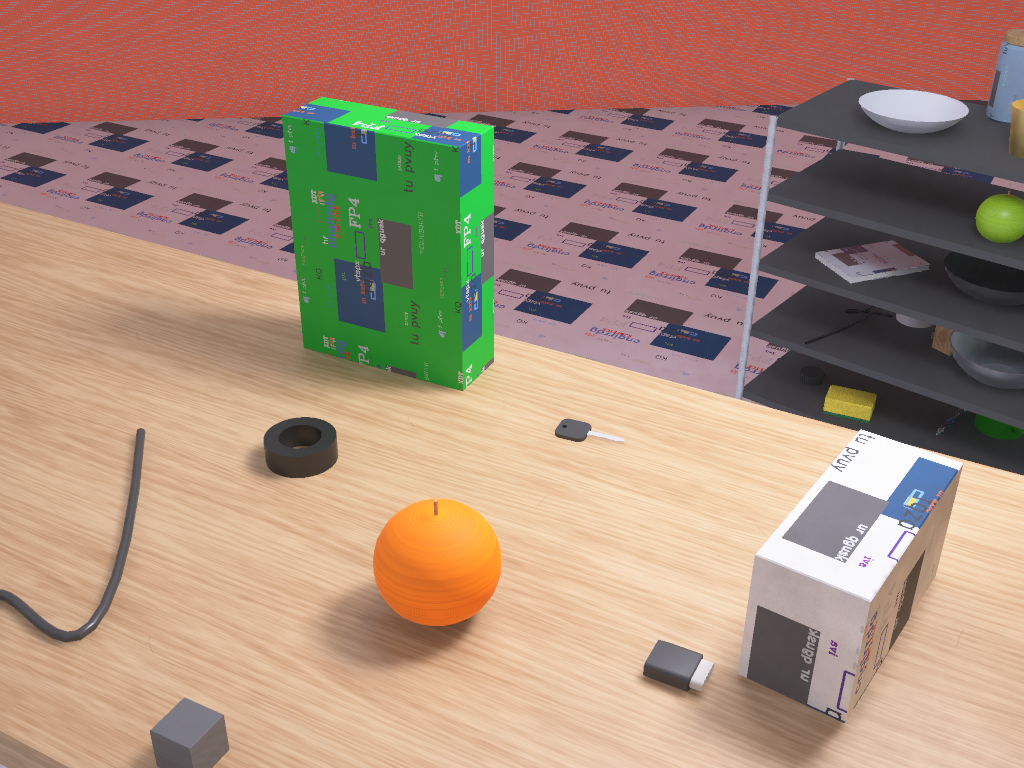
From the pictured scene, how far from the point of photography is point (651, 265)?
321.0 centimetres

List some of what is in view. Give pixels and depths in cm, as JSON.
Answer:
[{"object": "box", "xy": [847, 572], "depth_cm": 63.5}, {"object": "cube", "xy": [189, 737], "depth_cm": 61.4}]

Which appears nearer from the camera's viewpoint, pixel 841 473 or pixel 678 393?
pixel 841 473

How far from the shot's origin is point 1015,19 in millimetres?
4388

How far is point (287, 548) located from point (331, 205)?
0.296 metres

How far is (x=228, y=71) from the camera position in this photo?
13.741 feet

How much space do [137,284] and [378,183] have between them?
1.148ft

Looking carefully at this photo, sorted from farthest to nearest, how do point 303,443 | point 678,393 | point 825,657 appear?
point 678,393 > point 303,443 > point 825,657

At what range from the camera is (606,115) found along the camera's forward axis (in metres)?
4.333

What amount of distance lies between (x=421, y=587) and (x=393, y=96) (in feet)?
12.506

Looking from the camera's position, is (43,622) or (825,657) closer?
(825,657)

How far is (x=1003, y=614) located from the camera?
741 mm

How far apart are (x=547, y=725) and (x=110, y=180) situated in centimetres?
343.4

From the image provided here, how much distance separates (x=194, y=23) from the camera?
409.3 centimetres

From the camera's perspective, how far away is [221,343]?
1.038 m

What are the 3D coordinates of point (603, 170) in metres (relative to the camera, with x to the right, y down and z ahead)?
(0.299, -0.698, 3.839)

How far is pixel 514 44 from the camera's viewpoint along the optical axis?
4.244m

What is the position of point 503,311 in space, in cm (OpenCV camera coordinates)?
(-2.1, -18.3, 296.6)
